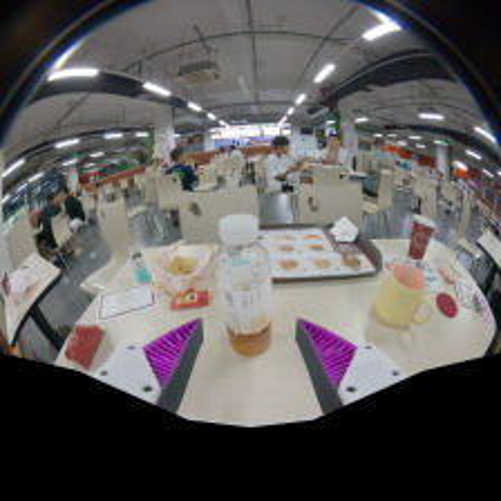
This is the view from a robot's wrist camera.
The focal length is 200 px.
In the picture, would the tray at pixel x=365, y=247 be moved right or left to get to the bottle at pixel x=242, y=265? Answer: left
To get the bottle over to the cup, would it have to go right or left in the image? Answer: right
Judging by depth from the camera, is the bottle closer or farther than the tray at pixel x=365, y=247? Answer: closer
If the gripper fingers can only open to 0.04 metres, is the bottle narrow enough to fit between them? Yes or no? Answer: no
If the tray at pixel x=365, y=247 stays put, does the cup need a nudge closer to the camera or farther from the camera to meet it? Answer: farther
